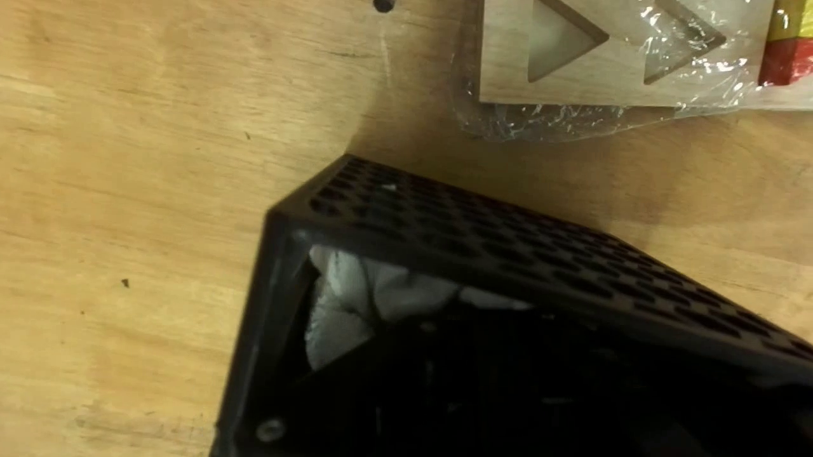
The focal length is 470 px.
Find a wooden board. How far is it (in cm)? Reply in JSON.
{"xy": [551, 64], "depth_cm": 19.3}
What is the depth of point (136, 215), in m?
0.219
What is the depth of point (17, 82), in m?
0.203
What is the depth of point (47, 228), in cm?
21.9
